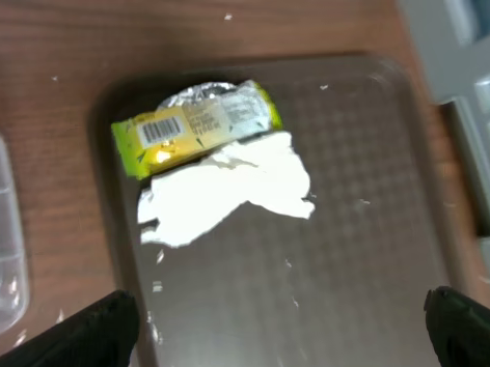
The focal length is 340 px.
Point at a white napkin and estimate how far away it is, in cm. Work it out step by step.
Location: (252, 171)
Opposite edges: (138, 209), (305, 172)
Apparent size = √((305 - 138)² + (209 - 172)²) = 171 px
Real size ≈ 13.4 cm
Distance = focal length · real size / apparent size = 340 · 13.4 / 171 = 26.6 cm
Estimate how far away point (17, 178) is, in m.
0.236
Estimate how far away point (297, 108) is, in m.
0.313
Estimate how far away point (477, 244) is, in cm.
35.5
